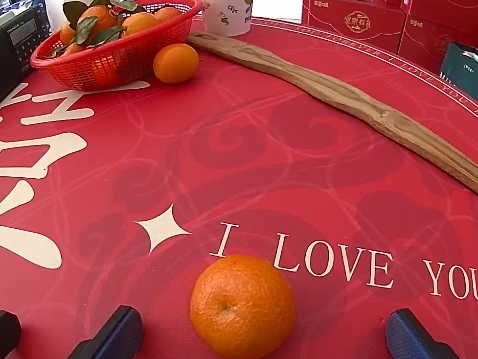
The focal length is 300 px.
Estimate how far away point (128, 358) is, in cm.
9.4
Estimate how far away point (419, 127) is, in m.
0.173
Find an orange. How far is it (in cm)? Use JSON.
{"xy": [241, 307], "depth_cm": 8.5}
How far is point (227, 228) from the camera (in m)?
0.137
